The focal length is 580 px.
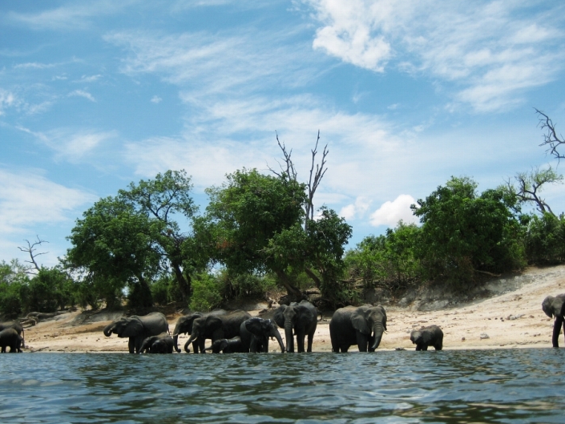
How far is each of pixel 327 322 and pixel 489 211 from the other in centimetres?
990

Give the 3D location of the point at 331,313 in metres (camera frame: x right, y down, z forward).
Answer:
(2.71, 5.65, 32.15)

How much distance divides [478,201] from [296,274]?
11.9 meters

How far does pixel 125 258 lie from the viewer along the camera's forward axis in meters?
41.1

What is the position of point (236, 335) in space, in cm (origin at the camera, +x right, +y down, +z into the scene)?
(-173, 459, 2151)

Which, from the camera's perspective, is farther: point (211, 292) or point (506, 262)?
point (211, 292)

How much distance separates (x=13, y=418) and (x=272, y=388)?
3.50 m

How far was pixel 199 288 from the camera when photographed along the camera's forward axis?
37.4 m

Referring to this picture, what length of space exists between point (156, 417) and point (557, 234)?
29.4m

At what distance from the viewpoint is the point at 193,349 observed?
72.9ft

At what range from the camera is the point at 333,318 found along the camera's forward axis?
1951 centimetres

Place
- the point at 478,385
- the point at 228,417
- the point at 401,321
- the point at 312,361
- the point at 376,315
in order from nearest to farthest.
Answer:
1. the point at 228,417
2. the point at 478,385
3. the point at 312,361
4. the point at 376,315
5. the point at 401,321

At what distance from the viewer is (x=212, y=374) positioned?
10748 mm

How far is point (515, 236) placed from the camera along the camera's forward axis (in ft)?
106

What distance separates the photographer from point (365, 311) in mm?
18489

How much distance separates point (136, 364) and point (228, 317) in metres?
7.37

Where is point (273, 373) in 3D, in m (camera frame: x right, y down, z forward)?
(-0.16, 2.95, 10.54)

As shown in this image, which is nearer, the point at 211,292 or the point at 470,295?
the point at 470,295

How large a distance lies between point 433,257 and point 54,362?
790 inches

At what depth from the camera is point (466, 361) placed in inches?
474

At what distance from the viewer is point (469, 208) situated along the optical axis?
28800 mm

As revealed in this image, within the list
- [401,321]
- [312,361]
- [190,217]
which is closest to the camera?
[312,361]

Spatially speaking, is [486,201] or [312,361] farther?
[486,201]
